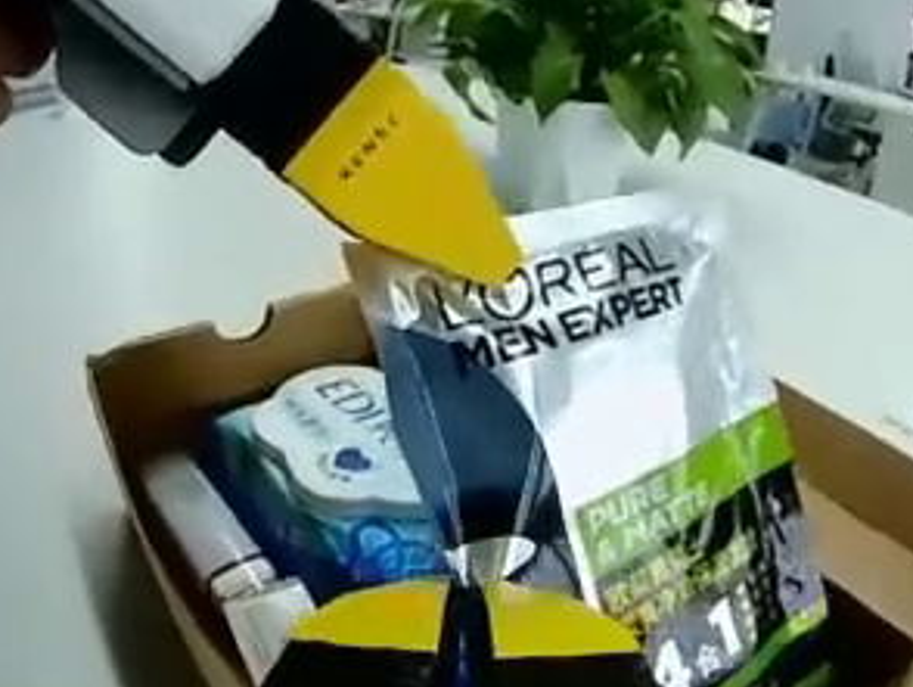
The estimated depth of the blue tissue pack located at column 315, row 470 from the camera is 23.0 cm.
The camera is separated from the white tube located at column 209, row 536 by 23.6 cm.
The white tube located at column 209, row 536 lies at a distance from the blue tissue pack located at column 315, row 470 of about 5.9 cm.
